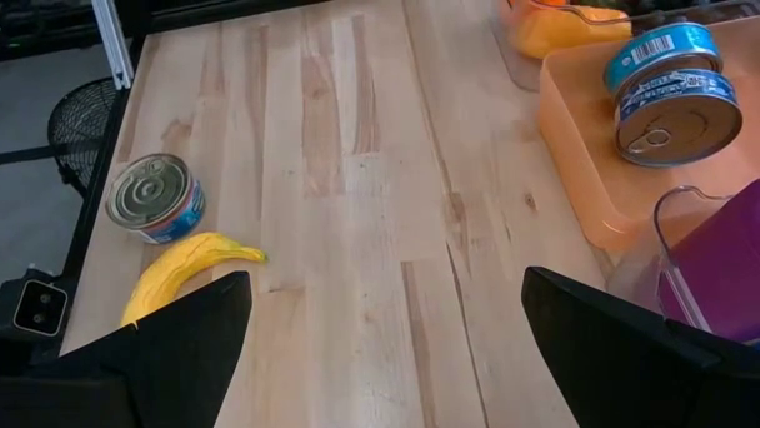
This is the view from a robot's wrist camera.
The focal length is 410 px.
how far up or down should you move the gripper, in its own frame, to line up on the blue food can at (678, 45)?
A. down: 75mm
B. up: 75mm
B.
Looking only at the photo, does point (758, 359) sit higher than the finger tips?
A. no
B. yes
A.
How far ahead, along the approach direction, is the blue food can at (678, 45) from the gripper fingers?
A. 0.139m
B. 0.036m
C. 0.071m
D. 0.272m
D.
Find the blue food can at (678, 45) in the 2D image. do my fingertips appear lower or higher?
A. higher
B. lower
B.
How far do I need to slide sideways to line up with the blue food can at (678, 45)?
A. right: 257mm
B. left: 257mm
A.
